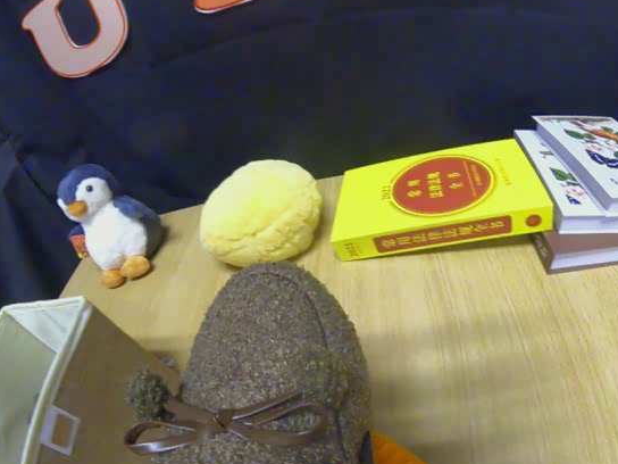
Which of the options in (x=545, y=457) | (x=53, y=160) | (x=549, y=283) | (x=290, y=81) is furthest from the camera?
(x=53, y=160)

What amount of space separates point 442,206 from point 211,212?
11.30 inches

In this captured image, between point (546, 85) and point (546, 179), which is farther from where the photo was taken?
point (546, 85)

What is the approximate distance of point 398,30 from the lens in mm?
517

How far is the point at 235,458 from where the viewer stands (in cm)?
9.6

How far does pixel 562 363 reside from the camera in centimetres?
27.0

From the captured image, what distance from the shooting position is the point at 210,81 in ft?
2.11

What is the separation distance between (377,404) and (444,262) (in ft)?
0.69

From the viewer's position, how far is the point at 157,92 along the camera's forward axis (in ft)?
2.21

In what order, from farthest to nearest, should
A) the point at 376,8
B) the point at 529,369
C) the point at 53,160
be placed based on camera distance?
the point at 53,160, the point at 376,8, the point at 529,369

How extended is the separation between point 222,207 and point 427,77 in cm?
41.7

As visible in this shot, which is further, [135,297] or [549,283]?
[135,297]

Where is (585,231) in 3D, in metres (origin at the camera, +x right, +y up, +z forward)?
(0.308, 0.013, 0.339)

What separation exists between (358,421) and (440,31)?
629 millimetres

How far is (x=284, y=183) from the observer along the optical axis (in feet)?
1.55

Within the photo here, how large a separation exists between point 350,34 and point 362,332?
52.7 cm

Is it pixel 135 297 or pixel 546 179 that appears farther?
pixel 135 297

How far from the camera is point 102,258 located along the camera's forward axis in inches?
22.19

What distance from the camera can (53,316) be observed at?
313 mm

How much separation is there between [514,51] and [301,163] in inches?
18.33

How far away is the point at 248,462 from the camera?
94mm

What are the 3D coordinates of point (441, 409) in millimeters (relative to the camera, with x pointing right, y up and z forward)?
(115, -178, 278)

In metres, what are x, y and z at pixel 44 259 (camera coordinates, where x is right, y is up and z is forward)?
(-0.757, -0.053, 0.871)
